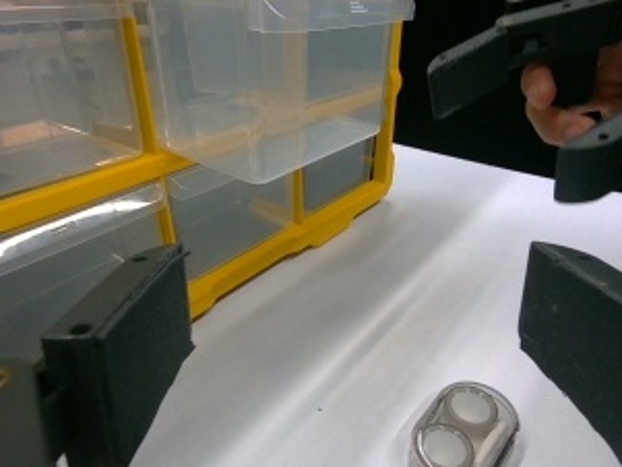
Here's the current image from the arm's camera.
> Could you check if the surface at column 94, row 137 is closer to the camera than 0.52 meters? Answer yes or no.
yes
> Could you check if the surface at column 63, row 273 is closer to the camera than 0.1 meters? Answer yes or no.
no
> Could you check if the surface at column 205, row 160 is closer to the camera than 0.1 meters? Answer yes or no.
no
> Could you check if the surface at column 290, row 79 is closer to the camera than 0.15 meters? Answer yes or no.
no
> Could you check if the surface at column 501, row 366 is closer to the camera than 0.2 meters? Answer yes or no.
no
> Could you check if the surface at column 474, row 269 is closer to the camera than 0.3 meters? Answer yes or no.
no
